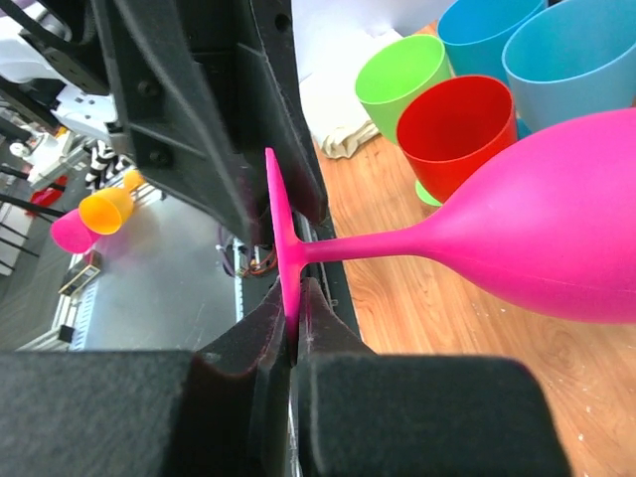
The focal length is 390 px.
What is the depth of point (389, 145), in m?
0.535
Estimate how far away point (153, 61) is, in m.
0.128
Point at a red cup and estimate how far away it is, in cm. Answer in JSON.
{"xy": [460, 121], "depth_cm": 31.4}
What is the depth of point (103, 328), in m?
0.664
